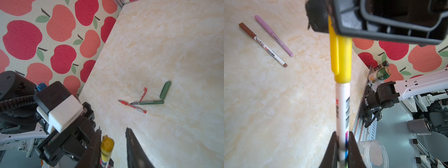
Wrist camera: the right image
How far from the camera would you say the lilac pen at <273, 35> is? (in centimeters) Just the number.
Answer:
29.3
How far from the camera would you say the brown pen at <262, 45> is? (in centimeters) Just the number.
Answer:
26.5
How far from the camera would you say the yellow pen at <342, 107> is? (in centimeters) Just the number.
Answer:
6.6
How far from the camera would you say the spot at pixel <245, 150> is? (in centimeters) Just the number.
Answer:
18.5
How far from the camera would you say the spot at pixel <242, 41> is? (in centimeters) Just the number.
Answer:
24.7
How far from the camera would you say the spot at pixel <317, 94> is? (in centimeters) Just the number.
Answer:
31.6
